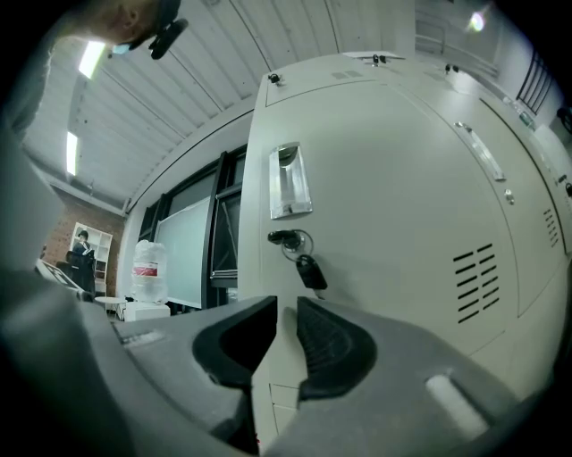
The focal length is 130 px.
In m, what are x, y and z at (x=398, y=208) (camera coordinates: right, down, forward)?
(0.103, -0.018, 0.103)

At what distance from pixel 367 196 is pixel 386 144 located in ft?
0.27

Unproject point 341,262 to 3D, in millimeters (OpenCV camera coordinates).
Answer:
(47, 30, 108)

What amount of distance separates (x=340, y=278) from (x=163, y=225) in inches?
111.46

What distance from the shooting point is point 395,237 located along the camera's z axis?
0.319ft

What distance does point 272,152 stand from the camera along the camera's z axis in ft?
0.59

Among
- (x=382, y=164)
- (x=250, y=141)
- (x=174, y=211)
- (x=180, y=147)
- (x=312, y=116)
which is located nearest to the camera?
(x=382, y=164)

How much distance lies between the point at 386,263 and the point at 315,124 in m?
0.21

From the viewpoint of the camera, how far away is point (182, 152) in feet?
4.93

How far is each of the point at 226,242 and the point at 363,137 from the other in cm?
140.0

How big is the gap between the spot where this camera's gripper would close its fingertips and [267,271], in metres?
0.03

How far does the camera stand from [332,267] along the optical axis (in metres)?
0.11

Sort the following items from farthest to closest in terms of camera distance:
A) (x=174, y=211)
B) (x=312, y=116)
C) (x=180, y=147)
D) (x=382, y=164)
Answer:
(x=174, y=211)
(x=180, y=147)
(x=312, y=116)
(x=382, y=164)

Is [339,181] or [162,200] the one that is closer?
[339,181]

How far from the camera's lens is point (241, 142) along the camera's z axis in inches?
58.92

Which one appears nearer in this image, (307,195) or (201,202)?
(307,195)

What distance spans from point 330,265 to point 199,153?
2.17 metres

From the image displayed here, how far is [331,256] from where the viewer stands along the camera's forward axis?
11.5 centimetres

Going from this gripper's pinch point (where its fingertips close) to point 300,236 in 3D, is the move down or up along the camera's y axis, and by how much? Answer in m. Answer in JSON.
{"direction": "up", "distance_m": 0.044}

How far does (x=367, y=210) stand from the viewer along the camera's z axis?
113 mm

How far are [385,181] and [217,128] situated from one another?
1.92 m

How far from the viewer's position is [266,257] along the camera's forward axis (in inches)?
5.31

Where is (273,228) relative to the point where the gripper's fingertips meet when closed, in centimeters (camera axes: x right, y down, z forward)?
(-0.6, -5.3, 3.5)

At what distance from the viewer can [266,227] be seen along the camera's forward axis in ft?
0.48

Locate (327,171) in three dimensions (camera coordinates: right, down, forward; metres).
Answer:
(0.045, -0.062, 0.140)

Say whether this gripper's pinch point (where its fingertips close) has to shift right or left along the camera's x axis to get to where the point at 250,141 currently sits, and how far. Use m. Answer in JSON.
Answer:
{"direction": "left", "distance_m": 0.059}

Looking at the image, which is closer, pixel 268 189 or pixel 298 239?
pixel 298 239
